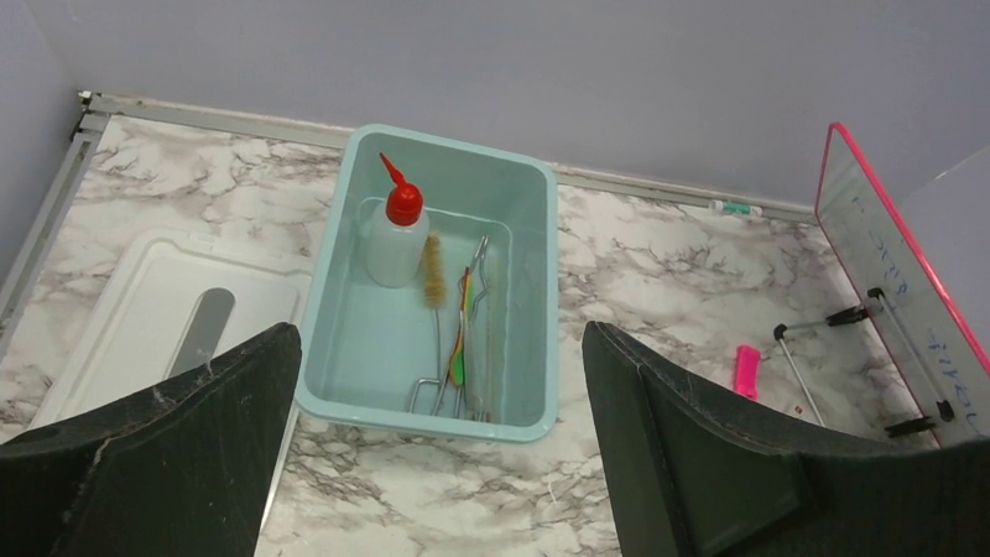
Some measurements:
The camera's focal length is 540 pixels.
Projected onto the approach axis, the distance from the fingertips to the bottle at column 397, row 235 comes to 28 centimeters.
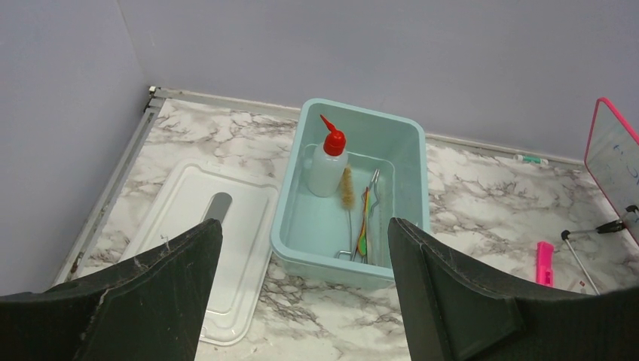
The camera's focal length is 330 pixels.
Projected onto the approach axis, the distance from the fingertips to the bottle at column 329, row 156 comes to 30 centimeters.
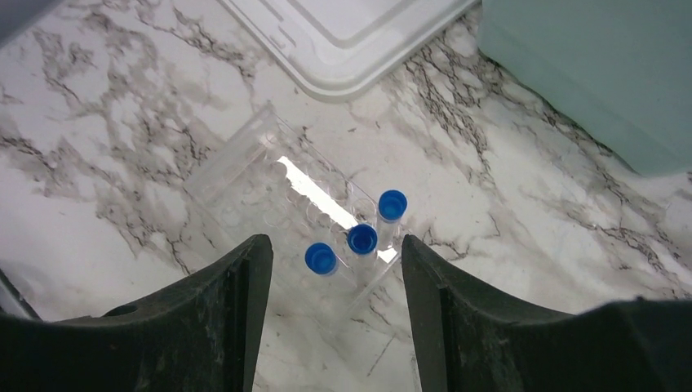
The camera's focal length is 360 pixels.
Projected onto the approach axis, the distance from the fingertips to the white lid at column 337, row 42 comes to 18 centimeters.
